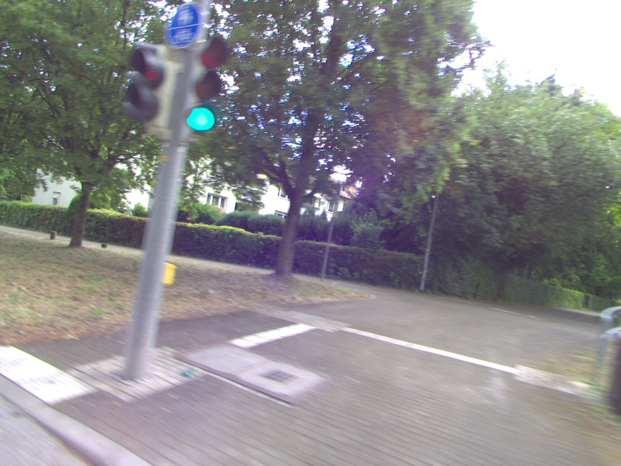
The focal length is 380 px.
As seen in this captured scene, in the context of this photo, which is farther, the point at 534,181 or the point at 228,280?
the point at 534,181

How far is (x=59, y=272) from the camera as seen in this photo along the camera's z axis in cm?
752

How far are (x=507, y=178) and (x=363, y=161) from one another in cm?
1107

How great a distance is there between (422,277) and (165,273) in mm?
13967

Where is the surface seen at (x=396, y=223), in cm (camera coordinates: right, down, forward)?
(411, -44, 1858)

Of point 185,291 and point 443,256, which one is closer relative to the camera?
point 185,291

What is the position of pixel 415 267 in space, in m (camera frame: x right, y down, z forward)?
(4.48, 1.42, 16.41)

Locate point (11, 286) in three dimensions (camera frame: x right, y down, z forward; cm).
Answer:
(-484, 83, 608)

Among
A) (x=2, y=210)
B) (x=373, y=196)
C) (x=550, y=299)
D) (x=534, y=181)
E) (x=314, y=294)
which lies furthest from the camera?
(x=550, y=299)

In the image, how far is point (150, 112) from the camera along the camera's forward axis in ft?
10.7

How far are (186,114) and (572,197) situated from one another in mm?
18262

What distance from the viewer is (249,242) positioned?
17598 mm

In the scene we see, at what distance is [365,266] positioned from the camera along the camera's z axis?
54.0 feet

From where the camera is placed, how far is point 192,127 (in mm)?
3349

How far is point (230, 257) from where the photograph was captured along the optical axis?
58.0ft

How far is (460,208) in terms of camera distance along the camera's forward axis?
15.9 meters

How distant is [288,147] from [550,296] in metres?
27.3

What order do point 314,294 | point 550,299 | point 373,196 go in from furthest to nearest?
point 550,299
point 314,294
point 373,196

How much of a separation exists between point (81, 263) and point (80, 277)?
187cm

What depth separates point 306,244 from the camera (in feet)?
56.2

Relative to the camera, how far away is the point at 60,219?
2123cm

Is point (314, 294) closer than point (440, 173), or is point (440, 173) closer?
point (440, 173)

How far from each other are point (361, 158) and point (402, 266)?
928 cm
